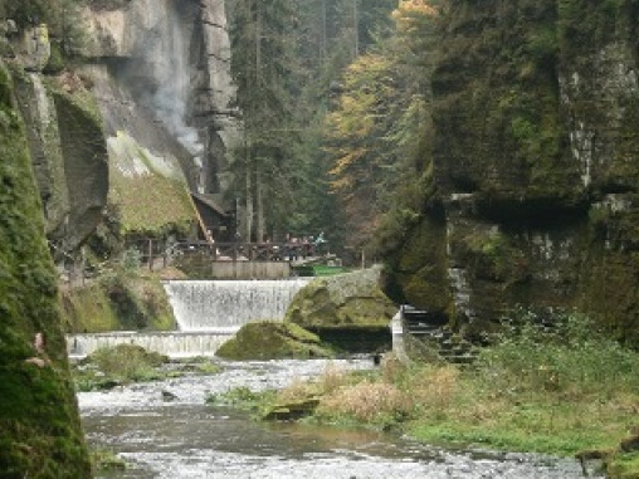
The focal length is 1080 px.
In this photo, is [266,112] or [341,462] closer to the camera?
[341,462]

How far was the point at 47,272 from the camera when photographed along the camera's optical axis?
3.31m

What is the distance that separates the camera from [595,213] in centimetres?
2306

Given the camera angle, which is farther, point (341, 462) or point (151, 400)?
point (151, 400)

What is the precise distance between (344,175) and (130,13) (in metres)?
15.2

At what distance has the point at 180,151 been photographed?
196ft

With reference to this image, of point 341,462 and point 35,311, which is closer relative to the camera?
point 35,311

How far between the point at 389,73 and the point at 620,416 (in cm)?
4531

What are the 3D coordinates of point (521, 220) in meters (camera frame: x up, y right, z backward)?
(0.44, 4.72, -25.18)

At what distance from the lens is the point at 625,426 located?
1615 cm

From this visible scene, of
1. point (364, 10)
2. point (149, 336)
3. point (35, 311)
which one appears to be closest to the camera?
point (35, 311)

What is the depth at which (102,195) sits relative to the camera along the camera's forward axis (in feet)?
121

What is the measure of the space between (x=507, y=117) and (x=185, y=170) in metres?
36.0

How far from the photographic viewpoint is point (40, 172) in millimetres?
30225

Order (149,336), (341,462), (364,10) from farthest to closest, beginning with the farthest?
(364,10), (149,336), (341,462)

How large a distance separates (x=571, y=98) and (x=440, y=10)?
643 centimetres

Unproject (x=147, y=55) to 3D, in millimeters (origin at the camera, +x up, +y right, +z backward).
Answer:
(9529, -8906, -57121)

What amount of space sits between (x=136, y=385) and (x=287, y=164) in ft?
105

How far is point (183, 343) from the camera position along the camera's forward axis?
3319 centimetres

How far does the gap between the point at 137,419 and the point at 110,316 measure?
17184 mm

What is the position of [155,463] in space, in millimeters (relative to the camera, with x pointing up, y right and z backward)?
(-3090, -2261, -14946)

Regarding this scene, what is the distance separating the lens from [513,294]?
24.8 meters

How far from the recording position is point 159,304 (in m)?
39.9
